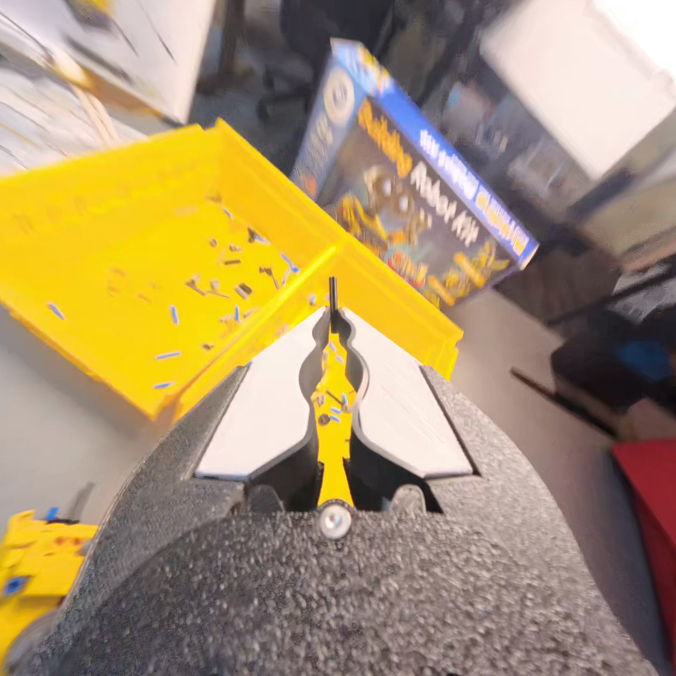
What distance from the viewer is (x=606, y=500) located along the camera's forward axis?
0.457 m

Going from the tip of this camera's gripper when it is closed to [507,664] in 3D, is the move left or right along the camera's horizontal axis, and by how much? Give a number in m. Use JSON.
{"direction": "right", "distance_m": 0.022}

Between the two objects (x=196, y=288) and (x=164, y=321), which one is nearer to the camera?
(x=164, y=321)

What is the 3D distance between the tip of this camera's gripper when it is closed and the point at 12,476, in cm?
30.0

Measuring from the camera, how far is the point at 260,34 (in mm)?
2043

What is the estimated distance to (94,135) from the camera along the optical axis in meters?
0.369

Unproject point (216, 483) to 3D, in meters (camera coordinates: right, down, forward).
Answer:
(-0.026, 0.031, 0.062)

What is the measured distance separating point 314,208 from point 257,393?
33.9 cm

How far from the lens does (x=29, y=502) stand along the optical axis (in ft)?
0.742

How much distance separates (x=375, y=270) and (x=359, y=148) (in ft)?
0.484

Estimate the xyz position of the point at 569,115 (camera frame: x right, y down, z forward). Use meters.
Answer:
(0.215, -0.207, 0.264)

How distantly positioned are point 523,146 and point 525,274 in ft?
7.825

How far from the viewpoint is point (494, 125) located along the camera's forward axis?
127.1 centimetres

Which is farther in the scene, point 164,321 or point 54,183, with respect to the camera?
point 164,321

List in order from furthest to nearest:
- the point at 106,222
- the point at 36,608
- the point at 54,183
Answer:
the point at 106,222, the point at 54,183, the point at 36,608

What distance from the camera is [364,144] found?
339mm

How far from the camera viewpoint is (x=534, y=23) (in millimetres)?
263

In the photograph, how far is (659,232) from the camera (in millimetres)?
2762

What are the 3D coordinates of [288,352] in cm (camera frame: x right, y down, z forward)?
(-1.7, 0.5, 10.1)

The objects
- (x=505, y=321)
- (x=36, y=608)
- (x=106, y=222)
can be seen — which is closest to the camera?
(x=36, y=608)

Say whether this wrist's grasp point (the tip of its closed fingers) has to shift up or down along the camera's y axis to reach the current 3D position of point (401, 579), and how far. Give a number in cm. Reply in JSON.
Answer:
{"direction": "down", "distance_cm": 5.2}

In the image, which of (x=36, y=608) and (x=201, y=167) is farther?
(x=201, y=167)

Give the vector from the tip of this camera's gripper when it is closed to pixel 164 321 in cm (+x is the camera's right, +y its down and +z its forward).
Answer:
(-19.7, -0.5, 17.0)

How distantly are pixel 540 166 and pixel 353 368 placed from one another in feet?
5.958

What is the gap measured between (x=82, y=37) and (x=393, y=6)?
2040 millimetres

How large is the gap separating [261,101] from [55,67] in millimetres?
1830

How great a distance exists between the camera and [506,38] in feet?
0.892
